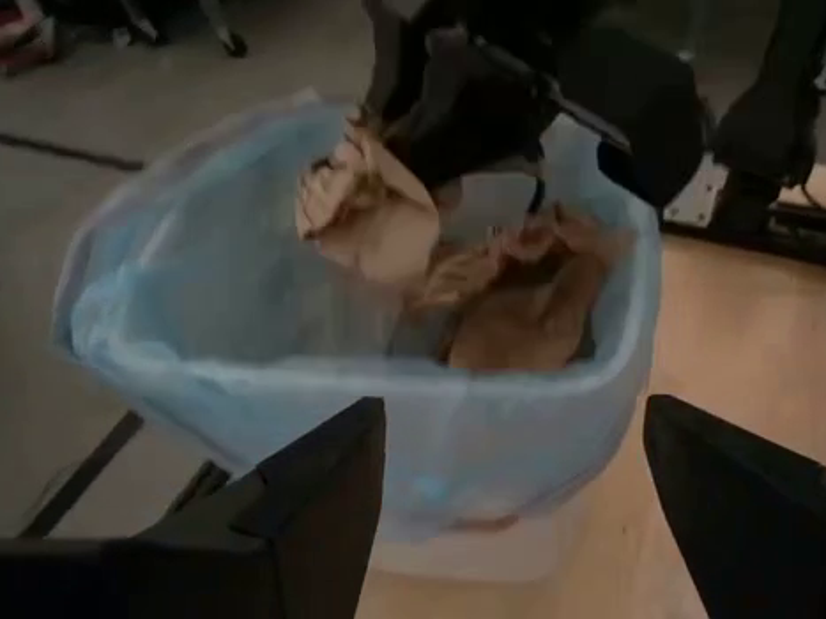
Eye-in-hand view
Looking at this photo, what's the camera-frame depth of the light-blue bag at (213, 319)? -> As far as I can tell, the light-blue bag is 28.5 cm from the camera.
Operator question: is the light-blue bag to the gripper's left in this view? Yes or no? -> yes
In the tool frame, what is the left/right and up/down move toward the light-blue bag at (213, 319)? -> Aligning the claw with the light-blue bag at (213, 319) in the tool frame takes 14.0 cm to the left and 4.0 cm down.
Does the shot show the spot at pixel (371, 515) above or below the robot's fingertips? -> In the shot, the spot at pixel (371, 515) is below the robot's fingertips.
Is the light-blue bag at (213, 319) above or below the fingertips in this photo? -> The light-blue bag at (213, 319) appears above the fingertips in the photo.
